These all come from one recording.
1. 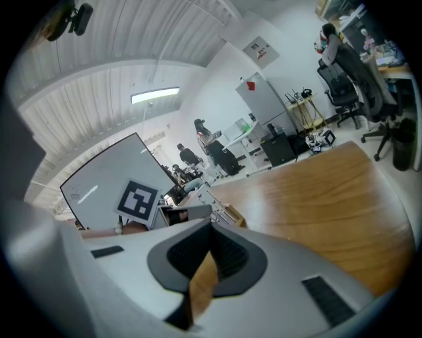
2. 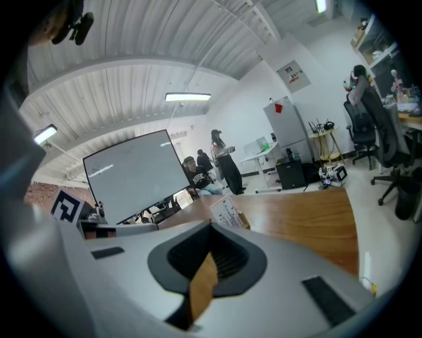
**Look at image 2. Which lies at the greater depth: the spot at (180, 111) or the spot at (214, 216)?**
The spot at (180, 111)

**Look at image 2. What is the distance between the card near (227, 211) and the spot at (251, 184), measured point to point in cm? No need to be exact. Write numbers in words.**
Two hundred forty-four centimetres

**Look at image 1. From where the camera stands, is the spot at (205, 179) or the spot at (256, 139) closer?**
The spot at (256, 139)

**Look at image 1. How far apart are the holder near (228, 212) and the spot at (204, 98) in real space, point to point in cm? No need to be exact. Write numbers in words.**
Three hundred twenty-six centimetres

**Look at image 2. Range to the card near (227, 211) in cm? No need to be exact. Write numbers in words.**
Thirty-three centimetres

